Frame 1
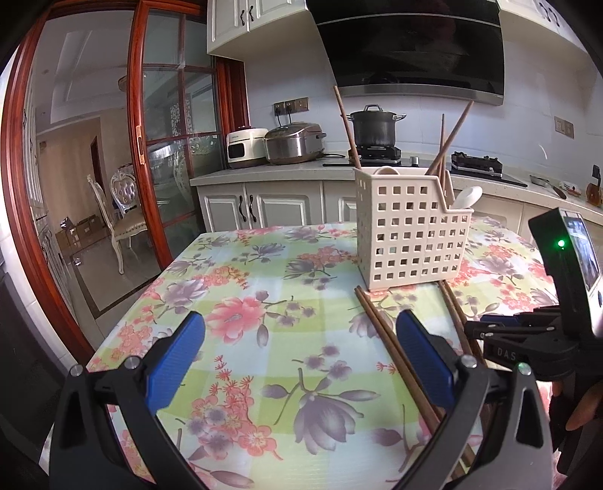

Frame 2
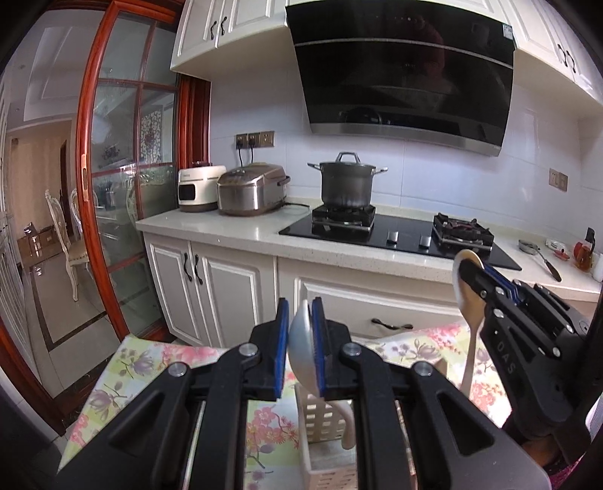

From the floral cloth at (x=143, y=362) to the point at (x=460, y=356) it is 60.4 centimetres.
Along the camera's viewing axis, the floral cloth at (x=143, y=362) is 31.6 centimetres out.
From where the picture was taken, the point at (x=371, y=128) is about 88.8 centimetres away.
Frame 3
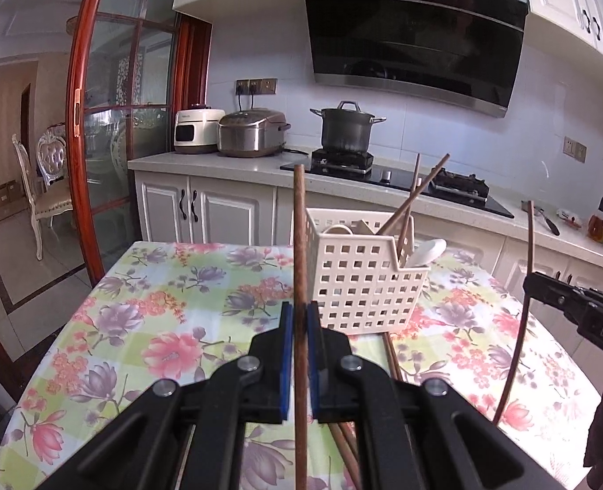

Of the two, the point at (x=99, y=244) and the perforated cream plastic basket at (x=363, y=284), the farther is the point at (x=99, y=244).
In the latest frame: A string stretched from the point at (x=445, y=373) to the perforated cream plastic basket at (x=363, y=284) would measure 16.5 centimetres.
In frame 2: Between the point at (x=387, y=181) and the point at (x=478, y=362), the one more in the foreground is the point at (x=478, y=362).
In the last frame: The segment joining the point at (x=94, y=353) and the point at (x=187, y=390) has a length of 30.8 centimetres.
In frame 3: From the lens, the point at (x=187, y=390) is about 6.7 centimetres away.
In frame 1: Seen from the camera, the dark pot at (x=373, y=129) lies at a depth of 83.8 centimetres.
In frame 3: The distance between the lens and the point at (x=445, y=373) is 28.6 centimetres.
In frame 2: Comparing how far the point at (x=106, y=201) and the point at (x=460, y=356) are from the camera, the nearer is the point at (x=460, y=356).
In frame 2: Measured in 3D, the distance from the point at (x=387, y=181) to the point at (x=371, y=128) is 27.2 centimetres.
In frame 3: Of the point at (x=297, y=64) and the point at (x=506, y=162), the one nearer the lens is the point at (x=506, y=162).
